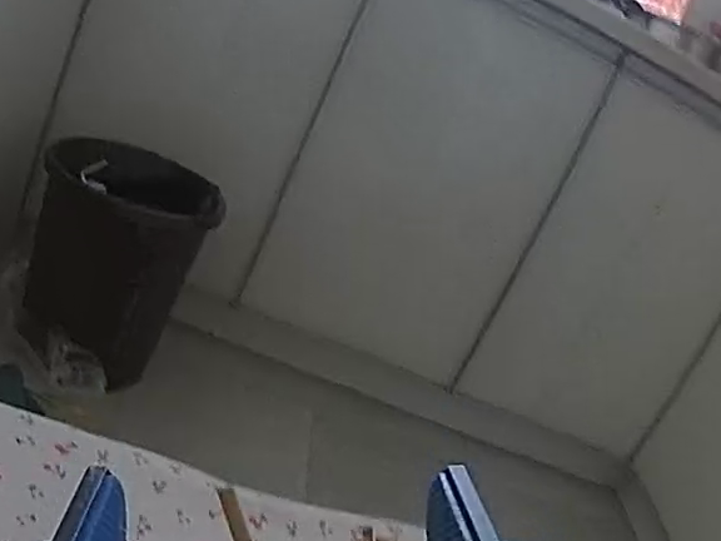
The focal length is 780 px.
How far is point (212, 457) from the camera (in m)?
1.049
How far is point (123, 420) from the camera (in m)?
1.034
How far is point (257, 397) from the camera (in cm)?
122.9
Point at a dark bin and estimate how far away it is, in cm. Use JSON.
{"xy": [123, 227], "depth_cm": 93.7}
